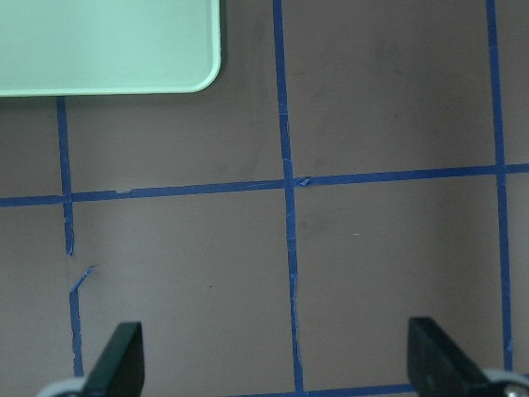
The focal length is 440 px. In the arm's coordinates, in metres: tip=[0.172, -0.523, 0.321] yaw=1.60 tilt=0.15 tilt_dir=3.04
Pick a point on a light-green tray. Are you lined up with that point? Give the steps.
Light-green tray: at (68, 12)
Spot straight below the gripper: (249, 238)
Gap right in the picture ≈ -0.191 m
Gap up in the picture ≈ 0.251 m
Picture right, in the arm's axes = (cos(yaw), sin(yaw)) = (cos(1.60), sin(1.60)) = (-0.029, 1.000)
Picture up, in the arm's axes = (-sin(yaw), cos(yaw)) = (-1.000, -0.029)
Move = gap right × picture right + gap up × picture up = -0.191 × (-0.029, 1.000) + 0.251 × (-1.000, -0.029) = (-0.245, -0.198) m
Goal = tip + move = (0.172, -0.523) + (-0.245, -0.198) = (-0.073, -0.721) m
Length of the move = √((-0.245)² + (-0.198)²) = 0.315 m
Lined up (within 0.02 m)? 0.315 ≥ 0.02, so no
